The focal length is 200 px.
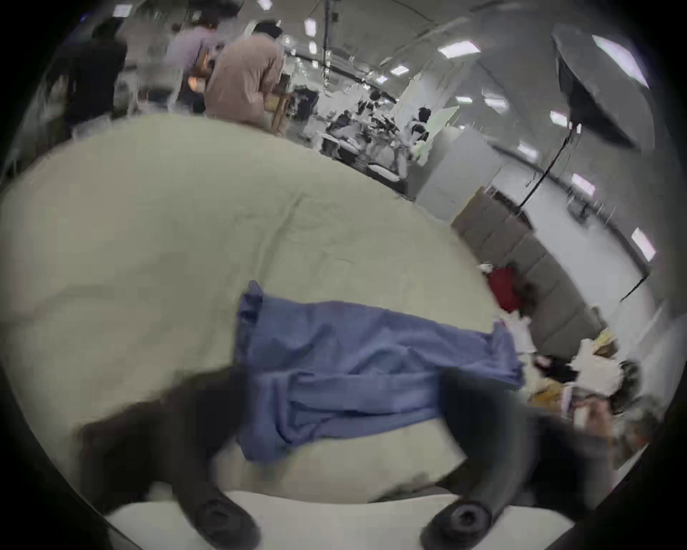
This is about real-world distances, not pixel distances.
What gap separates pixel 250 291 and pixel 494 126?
29.595ft

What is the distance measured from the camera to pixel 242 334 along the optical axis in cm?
16.3

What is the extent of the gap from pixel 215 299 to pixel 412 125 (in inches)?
127.36

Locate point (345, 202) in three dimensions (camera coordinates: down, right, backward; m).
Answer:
(-0.193, 0.003, -0.515)

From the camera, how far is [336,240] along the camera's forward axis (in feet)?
1.16

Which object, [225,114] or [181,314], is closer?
[181,314]

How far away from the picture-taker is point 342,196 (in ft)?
1.75

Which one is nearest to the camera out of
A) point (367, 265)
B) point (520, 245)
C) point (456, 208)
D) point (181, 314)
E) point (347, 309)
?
point (181, 314)

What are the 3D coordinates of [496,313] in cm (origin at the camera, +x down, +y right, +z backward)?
(13.8, 56.0, -60.7)

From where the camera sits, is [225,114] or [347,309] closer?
[347,309]

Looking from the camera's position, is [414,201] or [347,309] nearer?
[347,309]

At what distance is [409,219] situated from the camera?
745mm

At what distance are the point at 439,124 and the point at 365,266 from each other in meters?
4.04

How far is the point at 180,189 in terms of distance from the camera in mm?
238

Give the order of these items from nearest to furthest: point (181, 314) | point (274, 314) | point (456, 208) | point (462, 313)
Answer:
point (181, 314) < point (274, 314) < point (462, 313) < point (456, 208)

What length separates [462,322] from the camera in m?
0.40

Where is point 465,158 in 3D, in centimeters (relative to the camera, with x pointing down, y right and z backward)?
(-184.9, 191.0, -250.1)

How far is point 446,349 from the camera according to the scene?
0.976ft

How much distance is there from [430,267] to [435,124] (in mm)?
3967

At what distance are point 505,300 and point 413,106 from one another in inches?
232.14

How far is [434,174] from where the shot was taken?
277.0cm

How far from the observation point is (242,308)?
0.18m

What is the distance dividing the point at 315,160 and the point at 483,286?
33.49 inches
